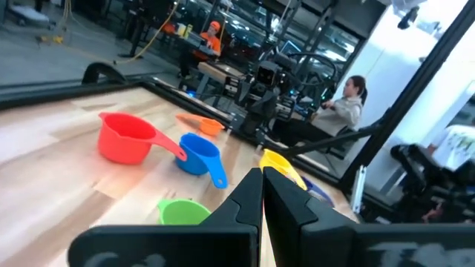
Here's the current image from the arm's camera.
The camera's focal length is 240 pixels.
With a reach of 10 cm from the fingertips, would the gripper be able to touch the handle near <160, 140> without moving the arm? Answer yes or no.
no
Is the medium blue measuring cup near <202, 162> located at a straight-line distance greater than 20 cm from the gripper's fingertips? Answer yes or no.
yes
